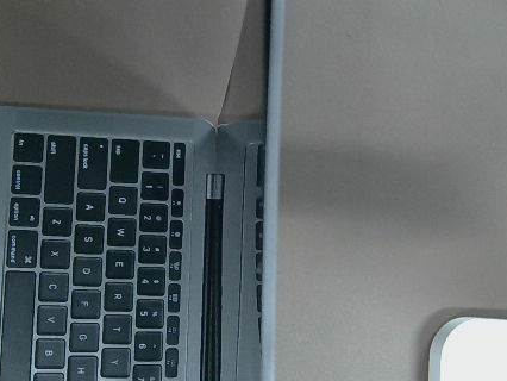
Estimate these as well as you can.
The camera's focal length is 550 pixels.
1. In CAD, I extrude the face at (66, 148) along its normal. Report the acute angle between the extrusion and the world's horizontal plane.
90°
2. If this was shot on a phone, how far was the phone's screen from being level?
17°
